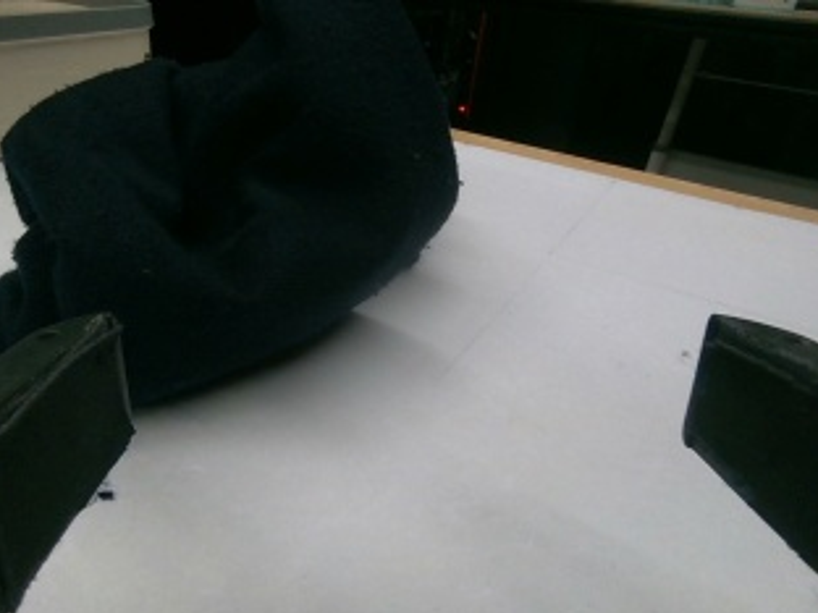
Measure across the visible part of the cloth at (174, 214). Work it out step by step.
Physical size ≈ 11.7 cm
Edges: (72, 88), (285, 350)
Size in pixels = √((285 − 72)² + (350 − 88)²) = 338 px
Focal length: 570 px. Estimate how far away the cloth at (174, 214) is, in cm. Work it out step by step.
Depth = focal length × physical size / size in pixels = 570 × 11.7 / 338 = 19.7 cm
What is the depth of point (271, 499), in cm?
16.7
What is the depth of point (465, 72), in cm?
196.0
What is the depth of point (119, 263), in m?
0.163
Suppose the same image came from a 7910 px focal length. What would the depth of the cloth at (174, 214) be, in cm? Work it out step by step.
Depth = focal length × physical size / size in pixels = 7910 × 11.7 / 338 = 273.8 cm
